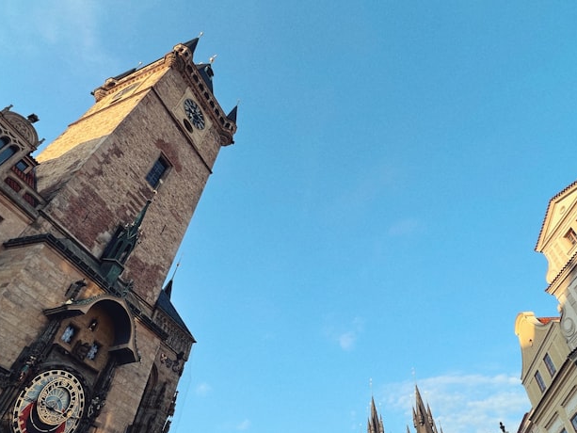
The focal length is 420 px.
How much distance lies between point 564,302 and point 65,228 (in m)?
19.8

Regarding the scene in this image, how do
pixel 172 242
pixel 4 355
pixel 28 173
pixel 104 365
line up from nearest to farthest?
pixel 4 355, pixel 104 365, pixel 28 173, pixel 172 242

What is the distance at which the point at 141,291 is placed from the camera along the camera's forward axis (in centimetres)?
1791

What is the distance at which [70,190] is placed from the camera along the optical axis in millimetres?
15493

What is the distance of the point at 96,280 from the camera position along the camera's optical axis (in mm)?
13936

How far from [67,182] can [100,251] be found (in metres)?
2.75

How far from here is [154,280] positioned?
18.8 metres

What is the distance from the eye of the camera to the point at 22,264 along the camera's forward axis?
1183cm

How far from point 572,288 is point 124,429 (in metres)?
17.6

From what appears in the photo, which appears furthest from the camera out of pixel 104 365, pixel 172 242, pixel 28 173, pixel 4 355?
pixel 172 242

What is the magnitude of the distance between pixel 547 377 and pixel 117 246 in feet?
64.7

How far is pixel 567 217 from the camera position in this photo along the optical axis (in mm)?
17911

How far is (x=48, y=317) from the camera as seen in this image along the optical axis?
39.4 ft

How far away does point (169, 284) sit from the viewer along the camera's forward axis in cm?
2506

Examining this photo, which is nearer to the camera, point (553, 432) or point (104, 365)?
point (104, 365)

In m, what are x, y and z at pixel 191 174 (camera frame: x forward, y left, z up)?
(23.06, 5.16, 2.19)

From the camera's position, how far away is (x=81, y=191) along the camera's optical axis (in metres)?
15.9

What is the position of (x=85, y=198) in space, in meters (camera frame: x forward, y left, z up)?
(16.06, 7.48, 0.63)

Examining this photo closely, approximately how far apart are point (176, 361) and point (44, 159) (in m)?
10.9

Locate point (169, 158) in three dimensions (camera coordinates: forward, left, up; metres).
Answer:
(21.57, 5.89, 2.84)

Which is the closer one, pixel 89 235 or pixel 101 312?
pixel 101 312

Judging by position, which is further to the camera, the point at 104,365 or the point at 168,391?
the point at 168,391

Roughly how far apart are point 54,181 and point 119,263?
3974 mm
